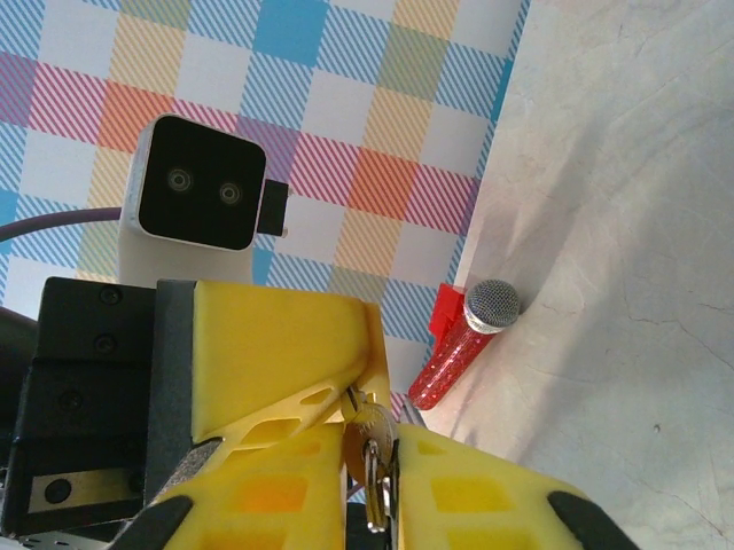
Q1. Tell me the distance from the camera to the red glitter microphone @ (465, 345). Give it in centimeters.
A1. 46.3 cm

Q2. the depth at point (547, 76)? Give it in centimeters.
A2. 47.1 cm

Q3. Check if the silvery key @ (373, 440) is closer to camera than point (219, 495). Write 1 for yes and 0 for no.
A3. 0

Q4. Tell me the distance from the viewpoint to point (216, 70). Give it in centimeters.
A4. 60.4 cm

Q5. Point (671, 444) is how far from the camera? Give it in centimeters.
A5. 23.4 cm

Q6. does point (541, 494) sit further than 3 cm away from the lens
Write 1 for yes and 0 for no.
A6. 1

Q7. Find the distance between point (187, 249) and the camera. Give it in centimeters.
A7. 16.1 cm

